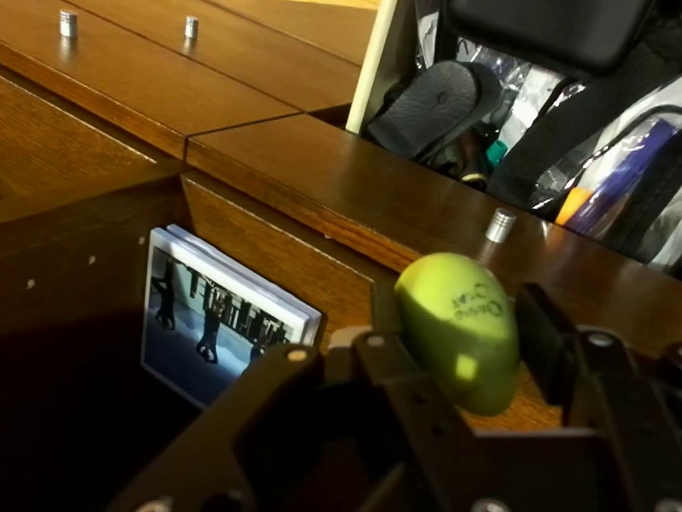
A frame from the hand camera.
the spot at pixel 602,90 depth value ... 327 millimeters
Euclidean distance the spot at pixel 191,301 to the egg at 457,334 ... 195 millimeters
farther target (the egg at 457,334, the spot at pixel 474,201) ... the spot at pixel 474,201
estimated 3D distance, the spot at pixel 114,301 to the spot at pixel 602,90 ... 325 millimeters
the spot at pixel 474,201 ↔ the spot at pixel 430,390 distance ... 253 millimeters
